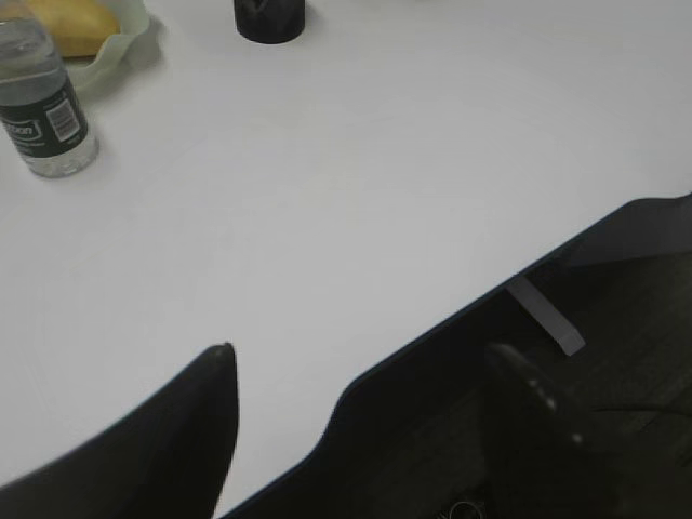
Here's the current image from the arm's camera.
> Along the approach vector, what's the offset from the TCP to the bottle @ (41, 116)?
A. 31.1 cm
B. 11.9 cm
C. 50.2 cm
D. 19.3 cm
A
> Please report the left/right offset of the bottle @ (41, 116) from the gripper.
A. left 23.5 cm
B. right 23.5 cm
A
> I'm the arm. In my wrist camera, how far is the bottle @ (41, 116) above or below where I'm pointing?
Up 1.8 cm.
